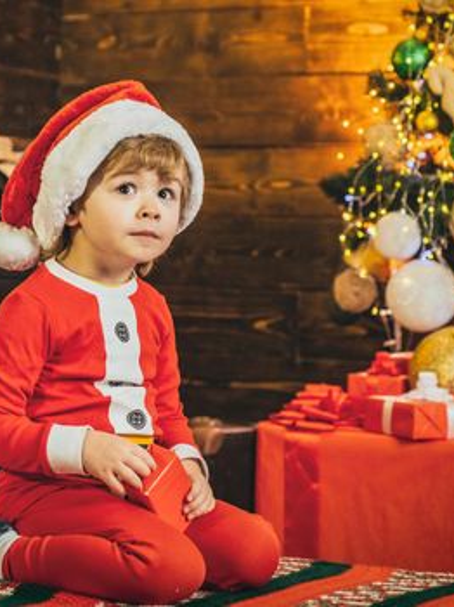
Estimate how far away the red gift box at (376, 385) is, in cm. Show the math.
Endpoints: (346, 384), (408, 384)
True span ≈ 15.5 cm
Span in the image = 408 - 346 = 62 px
Focal length ≈ 1500 px
Distance = focal length · true span / span in the image = 1500 · 15.5 / 62 = 375.0 cm
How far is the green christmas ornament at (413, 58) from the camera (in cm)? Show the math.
Endpoints: (411, 37), (411, 80)
True span ≈ 11.5 cm
Span in the image = 80 - 37 = 43 px
Distance = focal length · true span / span in the image = 1500 · 11.5 / 43 = 401.2 cm
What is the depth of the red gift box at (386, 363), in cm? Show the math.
Endpoints: (369, 366), (410, 368)
True span ≈ 10.6 cm
Span in the image = √((410 - 369)² + (368 - 366)²) = 41 px
Distance = focal length · true span / span in the image = 1500 · 10.6 / 41 = 387.8 cm
